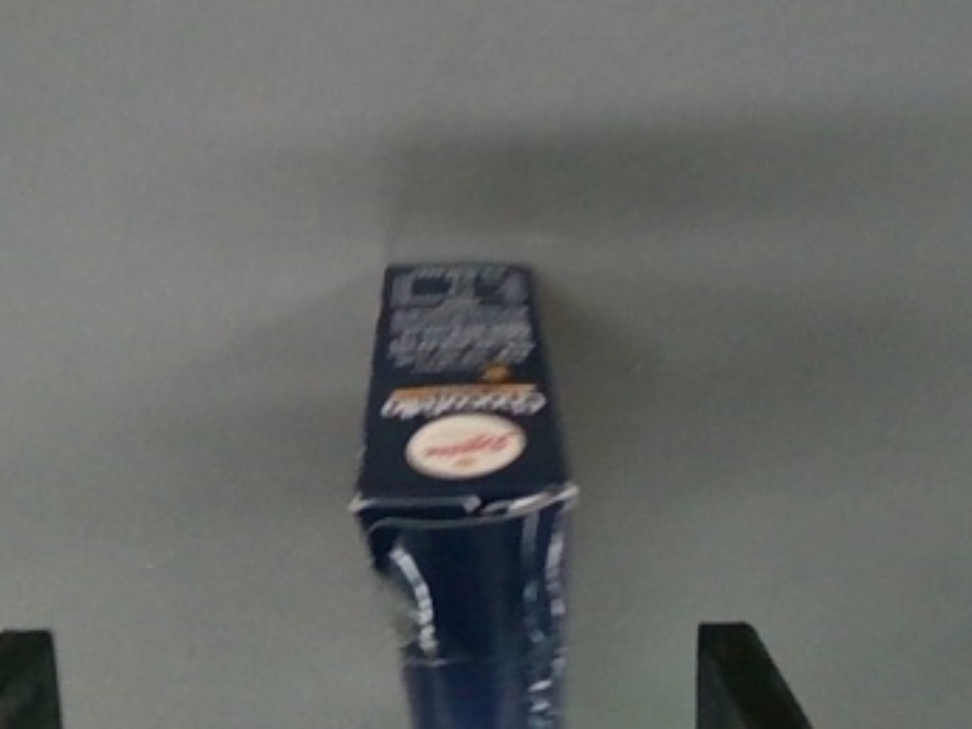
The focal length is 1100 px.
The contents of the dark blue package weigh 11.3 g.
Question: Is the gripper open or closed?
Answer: The gripper is open, with its fingers apart.

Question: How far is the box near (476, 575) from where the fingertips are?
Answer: 5.0 cm

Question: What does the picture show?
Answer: A narrow dark blue box with printed text and an oval label sits on a plain grey surface, with dark gripper tips at the lower edges.

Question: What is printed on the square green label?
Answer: The label is oval and cream, with red lettering.

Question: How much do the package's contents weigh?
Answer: 11.3 g

